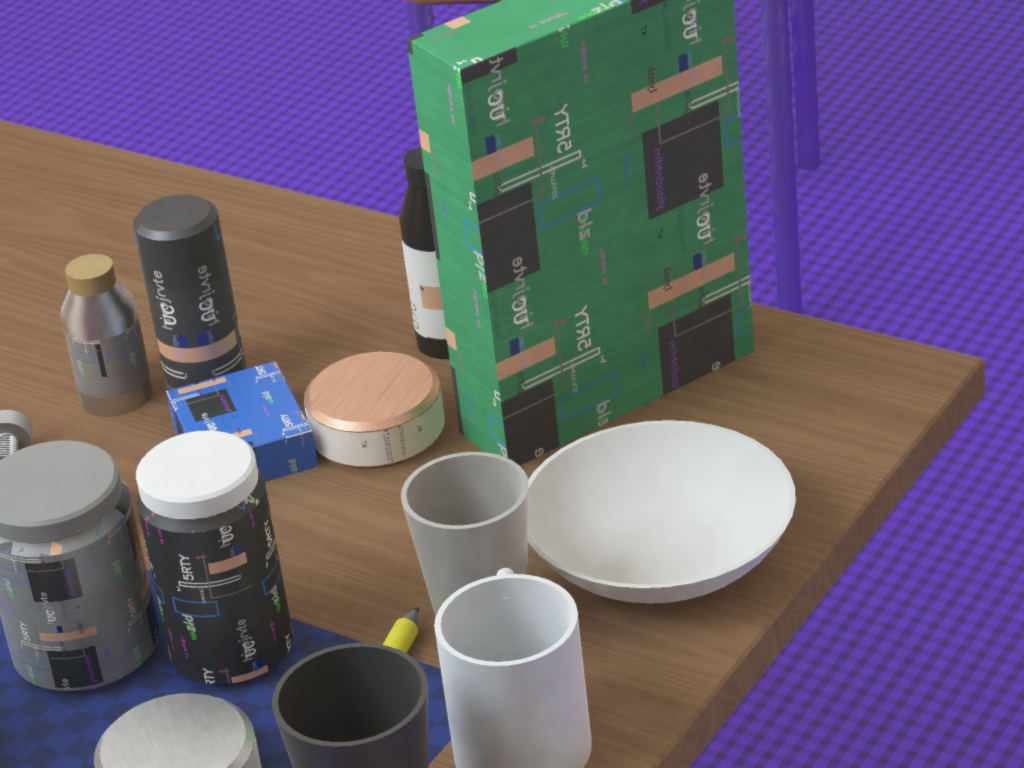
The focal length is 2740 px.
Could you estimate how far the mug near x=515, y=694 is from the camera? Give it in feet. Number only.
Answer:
4.6
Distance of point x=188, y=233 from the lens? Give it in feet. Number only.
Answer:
5.5
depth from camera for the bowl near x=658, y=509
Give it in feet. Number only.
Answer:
5.3
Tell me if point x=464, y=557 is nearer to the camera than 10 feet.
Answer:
Yes.
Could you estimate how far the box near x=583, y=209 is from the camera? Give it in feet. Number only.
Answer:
5.3
